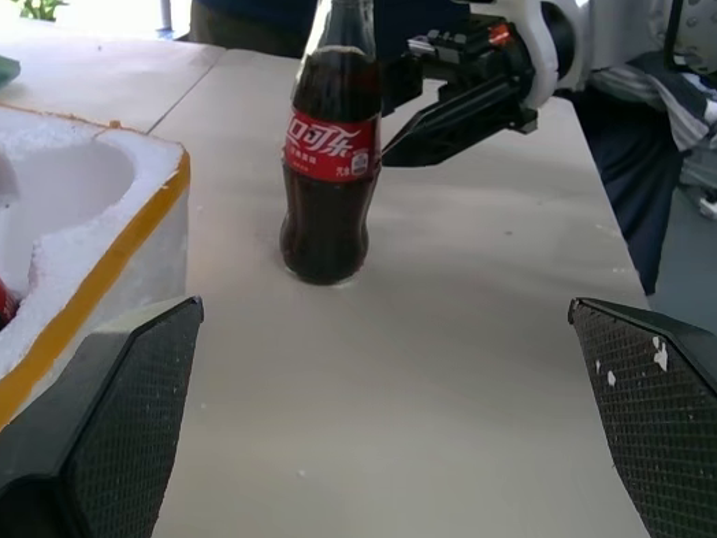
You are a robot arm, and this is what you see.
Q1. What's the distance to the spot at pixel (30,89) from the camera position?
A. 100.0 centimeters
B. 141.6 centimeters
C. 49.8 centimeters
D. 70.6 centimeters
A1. C

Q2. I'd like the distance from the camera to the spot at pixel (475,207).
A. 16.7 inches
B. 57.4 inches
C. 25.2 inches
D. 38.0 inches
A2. A

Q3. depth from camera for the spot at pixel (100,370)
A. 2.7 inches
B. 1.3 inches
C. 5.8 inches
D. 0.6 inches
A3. A

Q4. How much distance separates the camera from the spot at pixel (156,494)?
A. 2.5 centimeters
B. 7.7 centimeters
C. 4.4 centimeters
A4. B

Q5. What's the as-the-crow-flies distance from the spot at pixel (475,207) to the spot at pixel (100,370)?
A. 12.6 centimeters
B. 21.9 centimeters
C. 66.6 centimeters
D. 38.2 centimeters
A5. D

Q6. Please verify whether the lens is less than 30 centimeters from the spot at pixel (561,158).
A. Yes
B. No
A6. B

